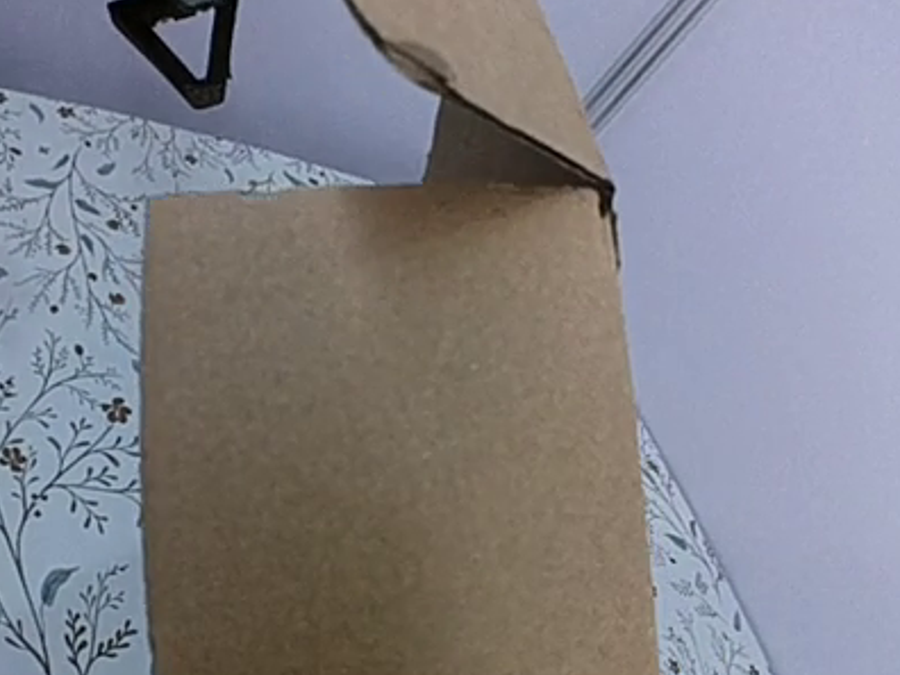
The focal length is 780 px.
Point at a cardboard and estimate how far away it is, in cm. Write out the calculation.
Location: (401, 555)
Opposite edges: (145, 486), (636, 440)
Span in pixels = √((636 - 145)² + (486 - 440)²) = 493 px
True span ≈ 5.8 cm
Depth = focal length · true span / span in pixels = 780 · 5.8 / 493 = 9.2 cm
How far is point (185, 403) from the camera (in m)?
0.09
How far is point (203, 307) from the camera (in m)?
0.09
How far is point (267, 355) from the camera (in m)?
0.09
